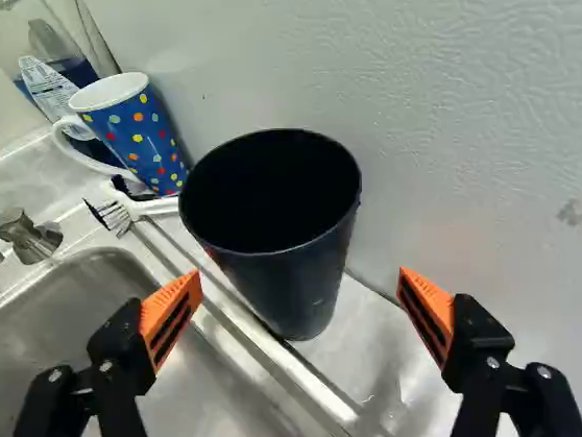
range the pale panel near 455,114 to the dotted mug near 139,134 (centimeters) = 32
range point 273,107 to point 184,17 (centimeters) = 10
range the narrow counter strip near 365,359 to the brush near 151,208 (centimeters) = 30
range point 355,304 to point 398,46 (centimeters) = 21
